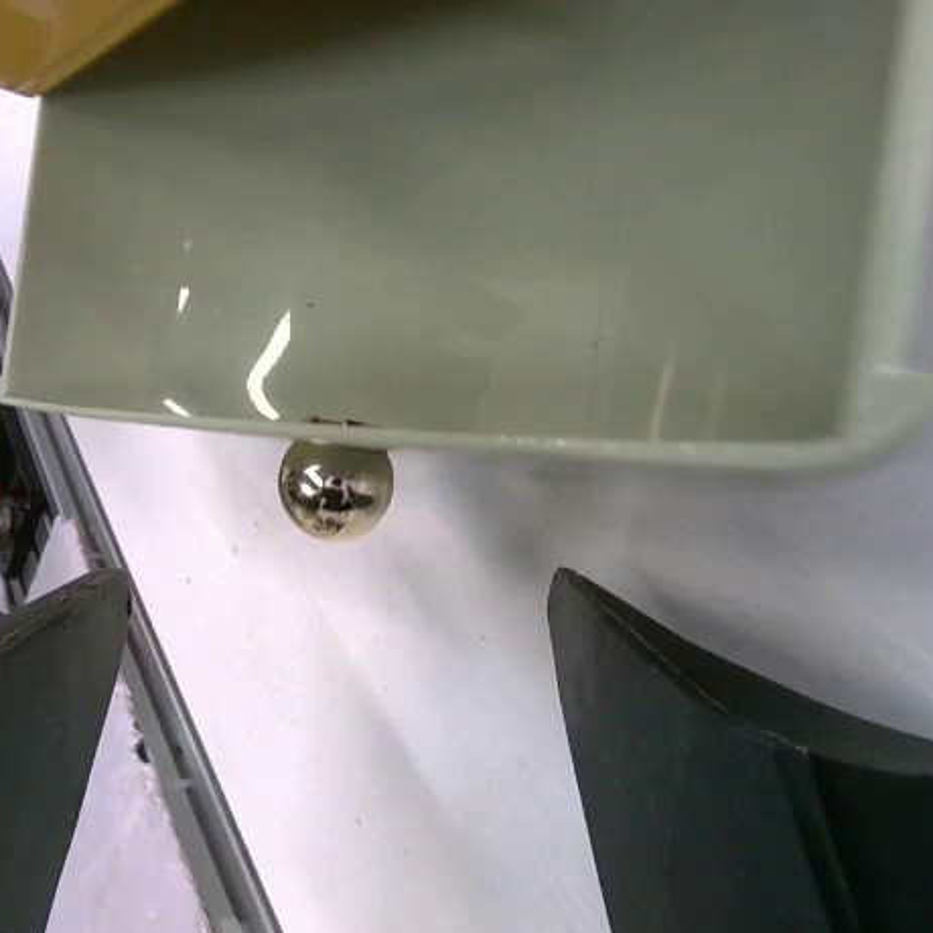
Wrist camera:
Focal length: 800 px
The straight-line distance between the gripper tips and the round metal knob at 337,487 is 2 cm.
